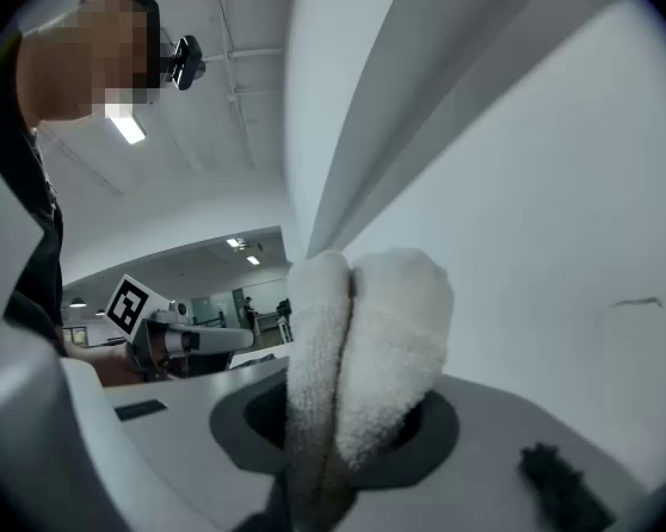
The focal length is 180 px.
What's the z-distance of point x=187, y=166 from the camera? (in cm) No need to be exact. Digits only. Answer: 217
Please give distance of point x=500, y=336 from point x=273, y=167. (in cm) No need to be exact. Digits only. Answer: 307
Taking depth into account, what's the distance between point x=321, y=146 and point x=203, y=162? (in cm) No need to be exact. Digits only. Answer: 265
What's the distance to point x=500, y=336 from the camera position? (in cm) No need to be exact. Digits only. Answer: 25
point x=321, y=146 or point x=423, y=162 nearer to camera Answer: point x=423, y=162
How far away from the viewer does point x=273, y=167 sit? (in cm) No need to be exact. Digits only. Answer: 252
